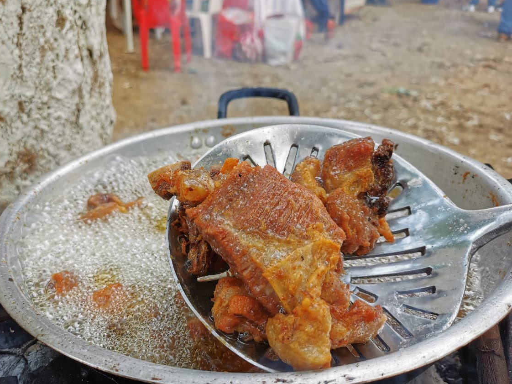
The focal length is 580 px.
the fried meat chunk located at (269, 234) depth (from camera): 46.7 cm
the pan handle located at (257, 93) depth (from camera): 75.2 cm
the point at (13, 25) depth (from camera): 68.5 cm
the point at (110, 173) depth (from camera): 69.0 cm
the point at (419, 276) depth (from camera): 51.7 cm
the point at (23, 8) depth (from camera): 68.6 cm
